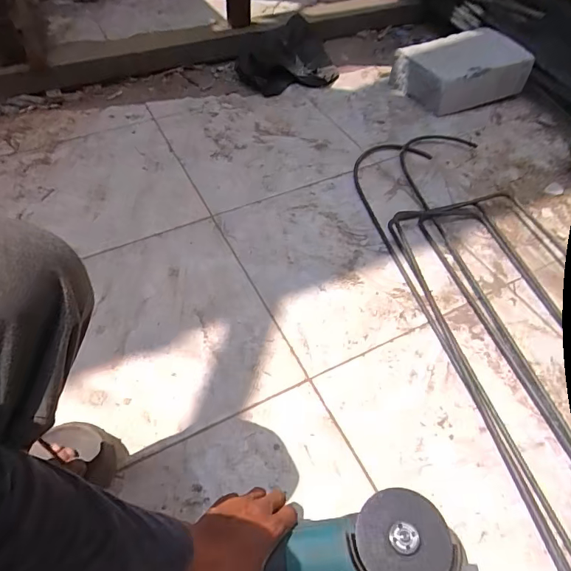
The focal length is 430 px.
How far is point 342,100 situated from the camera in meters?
1.146

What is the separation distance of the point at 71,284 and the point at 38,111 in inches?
40.44

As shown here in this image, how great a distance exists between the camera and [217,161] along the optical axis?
97.3 cm

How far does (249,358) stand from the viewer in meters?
0.658

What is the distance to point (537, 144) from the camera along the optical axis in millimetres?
1033

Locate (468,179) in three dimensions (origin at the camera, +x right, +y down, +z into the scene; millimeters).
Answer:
(401, -232, 937)

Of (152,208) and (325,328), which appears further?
(152,208)

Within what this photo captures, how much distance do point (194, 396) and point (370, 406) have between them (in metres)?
0.254

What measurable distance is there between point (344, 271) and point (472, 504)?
403 millimetres

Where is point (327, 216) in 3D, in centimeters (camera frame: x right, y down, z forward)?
(8.5, -13.9, 86.0)

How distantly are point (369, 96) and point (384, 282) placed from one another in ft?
2.067

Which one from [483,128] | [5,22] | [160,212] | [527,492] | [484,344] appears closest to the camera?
[527,492]

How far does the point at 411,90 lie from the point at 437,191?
0.384 m

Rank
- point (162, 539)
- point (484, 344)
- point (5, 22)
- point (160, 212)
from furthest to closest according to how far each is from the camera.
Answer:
1. point (5, 22)
2. point (160, 212)
3. point (484, 344)
4. point (162, 539)

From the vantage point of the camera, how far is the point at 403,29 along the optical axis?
55.59 inches

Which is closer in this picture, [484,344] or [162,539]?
[162,539]

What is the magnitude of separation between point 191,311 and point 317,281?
0.729ft

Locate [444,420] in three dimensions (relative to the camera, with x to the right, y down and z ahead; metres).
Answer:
(0.224, 0.190, 0.602)

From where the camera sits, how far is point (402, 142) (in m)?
1.005

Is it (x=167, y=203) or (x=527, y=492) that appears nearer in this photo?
(x=527, y=492)

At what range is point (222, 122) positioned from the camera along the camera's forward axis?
3.490 ft

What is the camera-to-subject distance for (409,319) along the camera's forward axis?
711 mm

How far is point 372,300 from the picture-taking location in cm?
72.6
